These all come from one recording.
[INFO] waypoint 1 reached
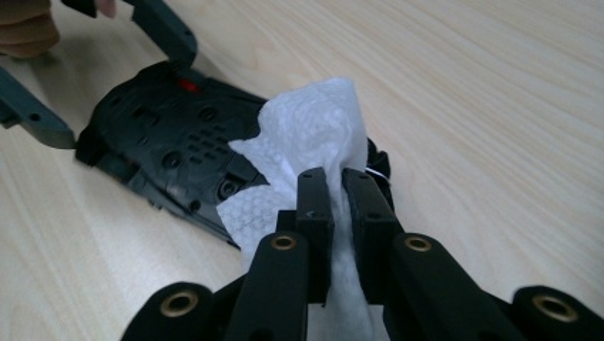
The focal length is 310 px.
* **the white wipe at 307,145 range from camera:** 9.3 centimeters.
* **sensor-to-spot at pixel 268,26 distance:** 23.1 centimeters.
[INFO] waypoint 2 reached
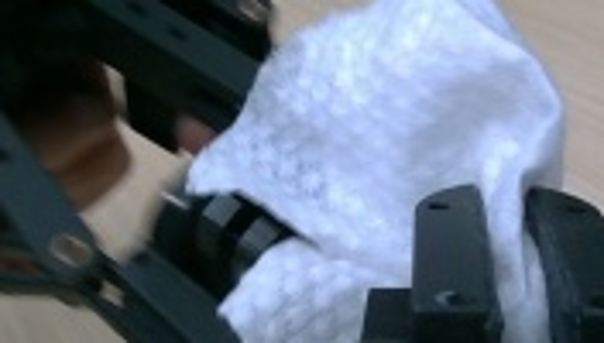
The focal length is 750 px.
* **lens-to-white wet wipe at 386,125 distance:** 11.6 centimeters.
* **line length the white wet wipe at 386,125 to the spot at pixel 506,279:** 3.6 centimeters.
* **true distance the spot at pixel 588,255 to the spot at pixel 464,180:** 3.1 centimeters.
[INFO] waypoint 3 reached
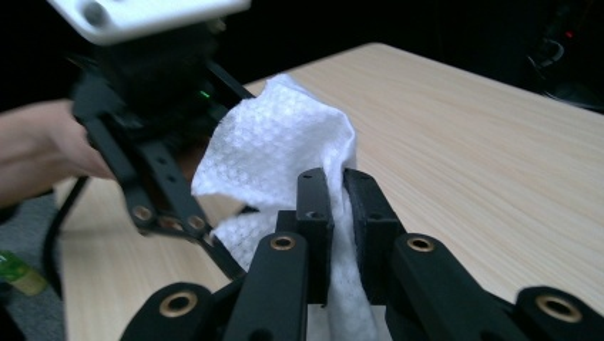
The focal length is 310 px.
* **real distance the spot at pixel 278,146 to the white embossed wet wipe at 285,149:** 0.3 centimeters.
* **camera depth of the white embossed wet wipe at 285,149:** 11.5 centimeters.
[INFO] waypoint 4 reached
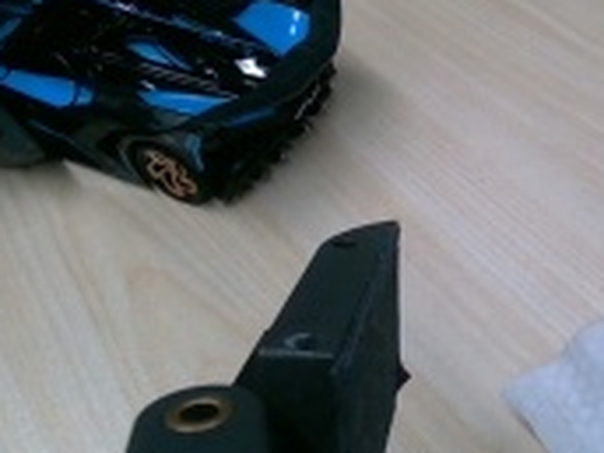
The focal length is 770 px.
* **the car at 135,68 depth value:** 22.5 centimeters.
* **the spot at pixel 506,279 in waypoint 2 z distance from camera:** 9.0 centimeters.
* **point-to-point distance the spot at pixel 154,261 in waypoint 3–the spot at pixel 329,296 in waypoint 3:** 23.9 centimeters.
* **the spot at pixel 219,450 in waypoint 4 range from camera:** 6.4 centimeters.
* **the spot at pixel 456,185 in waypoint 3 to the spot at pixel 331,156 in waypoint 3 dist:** 25.1 centimeters.
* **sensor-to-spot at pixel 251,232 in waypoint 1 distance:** 8.7 centimeters.
